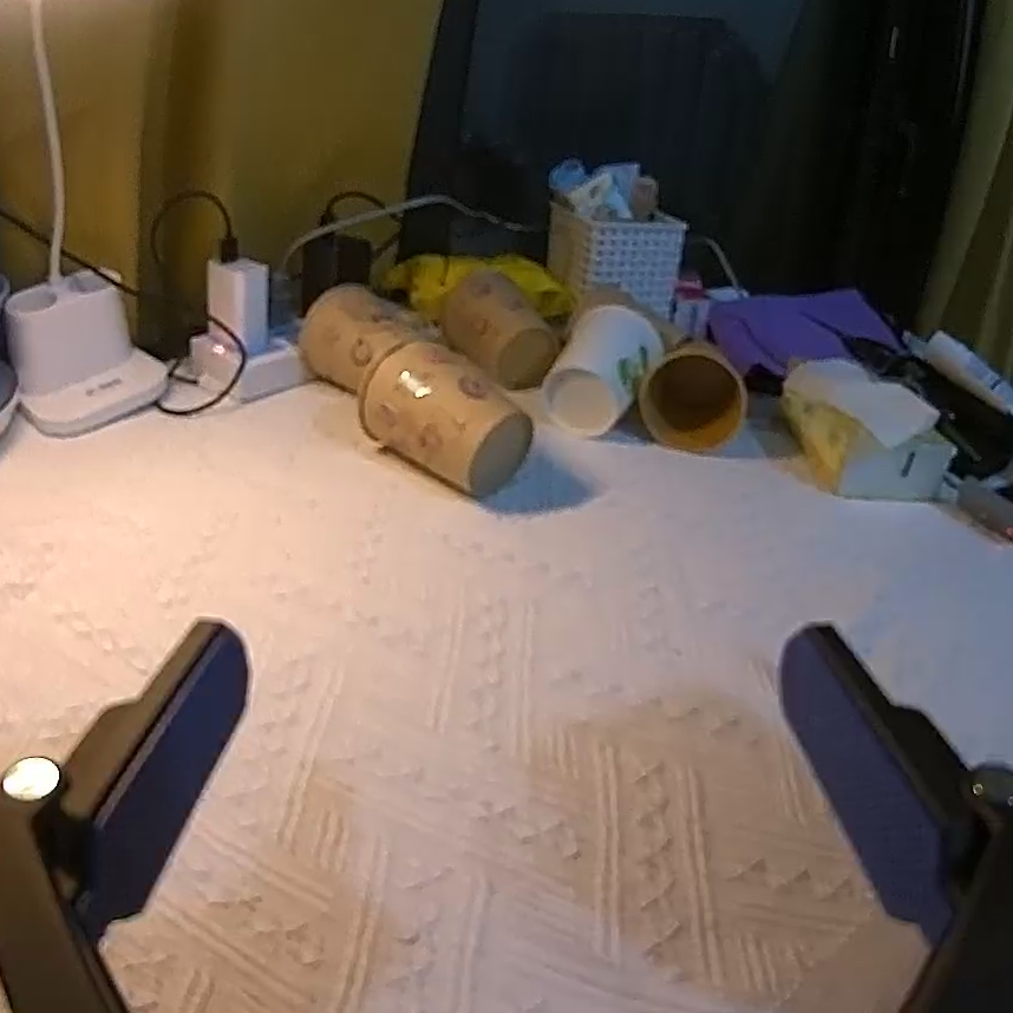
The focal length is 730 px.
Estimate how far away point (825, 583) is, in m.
0.360
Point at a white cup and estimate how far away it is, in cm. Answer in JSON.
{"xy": [595, 381], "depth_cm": 45.9}
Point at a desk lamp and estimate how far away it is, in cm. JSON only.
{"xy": [84, 376], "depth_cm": 43.5}
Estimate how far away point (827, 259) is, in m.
1.121
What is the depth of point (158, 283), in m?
0.483
